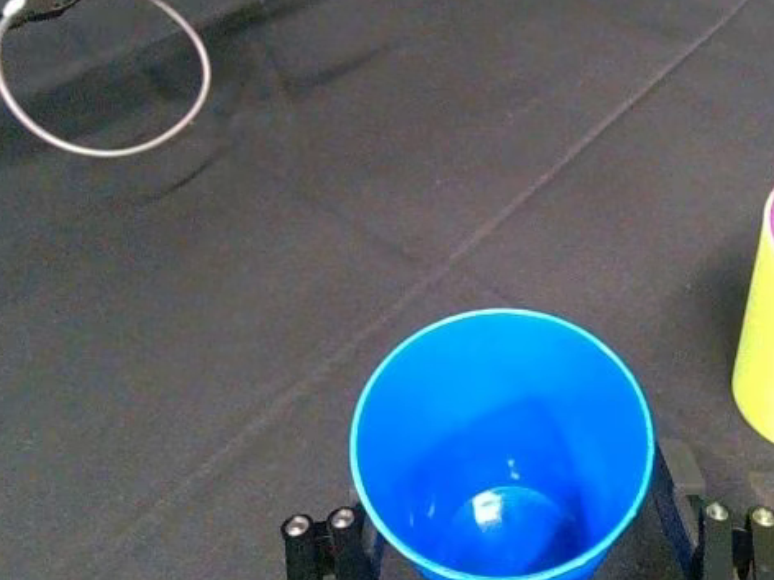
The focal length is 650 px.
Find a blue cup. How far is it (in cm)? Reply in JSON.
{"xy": [502, 431], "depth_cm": 18.6}
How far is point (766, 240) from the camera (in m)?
0.170
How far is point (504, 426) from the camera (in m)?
0.185
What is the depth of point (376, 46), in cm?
40.0
